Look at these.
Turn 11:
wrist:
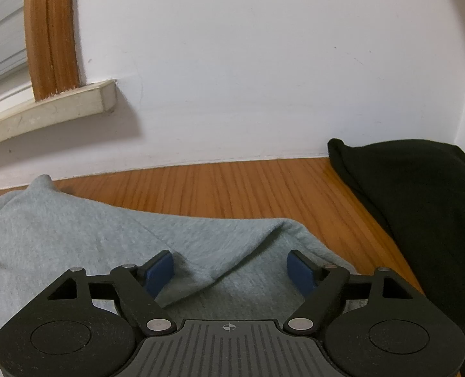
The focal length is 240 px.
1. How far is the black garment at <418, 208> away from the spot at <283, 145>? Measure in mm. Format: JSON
{"estimate_mm": 175}
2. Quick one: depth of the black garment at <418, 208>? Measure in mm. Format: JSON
{"estimate_mm": 176}
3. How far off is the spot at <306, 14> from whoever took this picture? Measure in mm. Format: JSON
{"estimate_mm": 209}
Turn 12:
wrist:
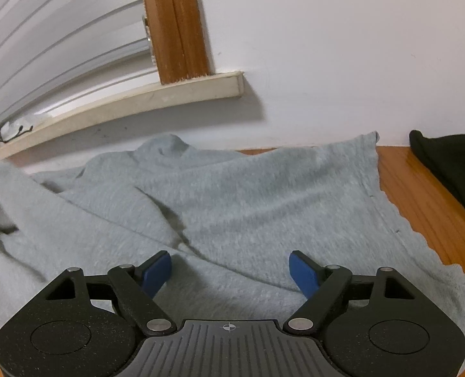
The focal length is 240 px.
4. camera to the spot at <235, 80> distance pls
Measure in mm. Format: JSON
{"estimate_mm": 261}
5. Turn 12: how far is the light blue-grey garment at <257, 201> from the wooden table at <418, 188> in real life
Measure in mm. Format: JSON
{"estimate_mm": 183}
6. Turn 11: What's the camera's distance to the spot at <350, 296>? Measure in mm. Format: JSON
{"estimate_mm": 77}
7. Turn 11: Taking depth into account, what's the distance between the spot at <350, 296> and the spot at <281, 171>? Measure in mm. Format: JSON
{"estimate_mm": 195}
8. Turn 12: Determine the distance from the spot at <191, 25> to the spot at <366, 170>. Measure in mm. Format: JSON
{"estimate_mm": 266}
